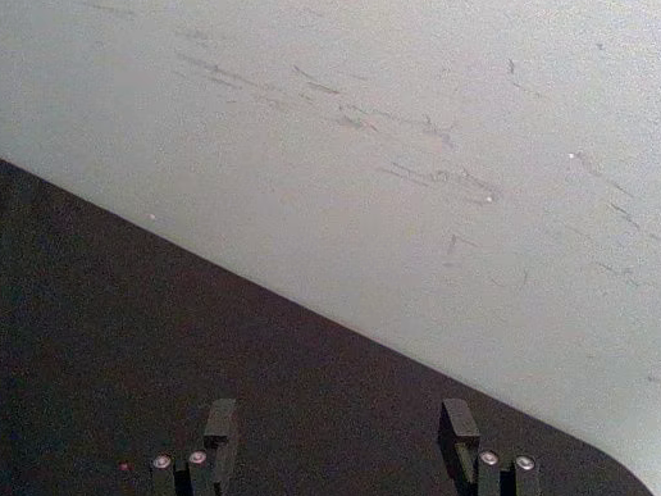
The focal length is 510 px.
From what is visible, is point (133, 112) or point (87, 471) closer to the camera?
point (87, 471)

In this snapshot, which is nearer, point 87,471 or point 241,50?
point 87,471

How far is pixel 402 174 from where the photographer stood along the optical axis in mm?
396

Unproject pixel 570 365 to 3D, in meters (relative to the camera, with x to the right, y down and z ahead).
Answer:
(0.197, 0.097, 0.416)

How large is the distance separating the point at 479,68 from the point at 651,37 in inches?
4.13

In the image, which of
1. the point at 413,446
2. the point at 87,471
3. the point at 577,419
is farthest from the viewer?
the point at 577,419

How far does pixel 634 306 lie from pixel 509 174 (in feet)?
0.462

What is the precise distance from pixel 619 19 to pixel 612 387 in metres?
0.277

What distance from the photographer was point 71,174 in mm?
474

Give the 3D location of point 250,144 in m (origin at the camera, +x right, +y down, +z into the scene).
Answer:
(-0.067, -0.086, 0.419)

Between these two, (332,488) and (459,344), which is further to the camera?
(459,344)

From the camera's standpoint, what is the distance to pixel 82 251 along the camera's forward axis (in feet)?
1.301

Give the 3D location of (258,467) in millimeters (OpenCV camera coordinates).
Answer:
(-42, 126, 287)

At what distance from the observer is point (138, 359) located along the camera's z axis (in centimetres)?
32.2

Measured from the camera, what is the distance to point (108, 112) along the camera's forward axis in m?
0.442

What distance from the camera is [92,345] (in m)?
0.319

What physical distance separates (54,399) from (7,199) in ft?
0.745

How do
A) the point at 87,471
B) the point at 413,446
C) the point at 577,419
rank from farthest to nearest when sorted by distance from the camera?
the point at 577,419 > the point at 413,446 > the point at 87,471

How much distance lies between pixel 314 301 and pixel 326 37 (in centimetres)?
21.9

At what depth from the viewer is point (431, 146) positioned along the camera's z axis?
384 mm

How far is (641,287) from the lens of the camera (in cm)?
38.1

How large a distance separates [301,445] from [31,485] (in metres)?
0.148

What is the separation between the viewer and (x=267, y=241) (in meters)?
0.445
